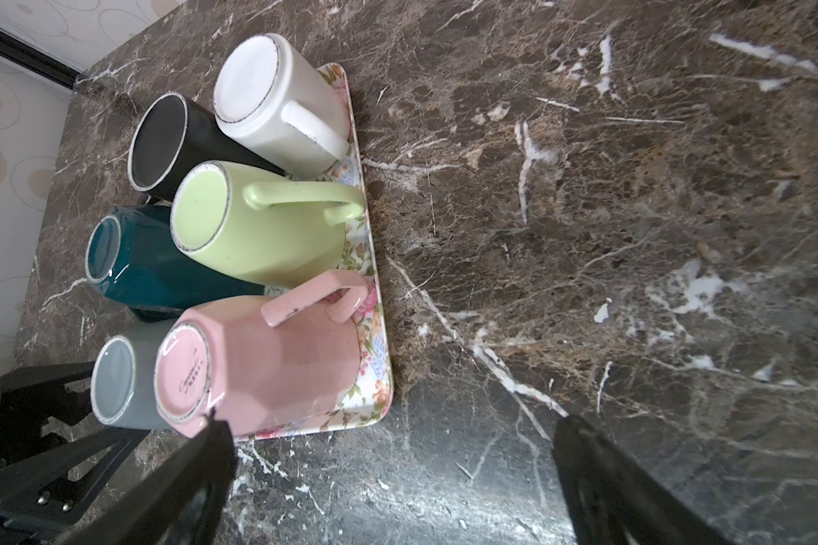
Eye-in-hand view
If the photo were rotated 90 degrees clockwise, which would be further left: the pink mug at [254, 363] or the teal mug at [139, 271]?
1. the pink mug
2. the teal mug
1. the pink mug
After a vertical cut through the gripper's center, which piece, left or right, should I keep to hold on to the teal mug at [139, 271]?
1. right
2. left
2. left
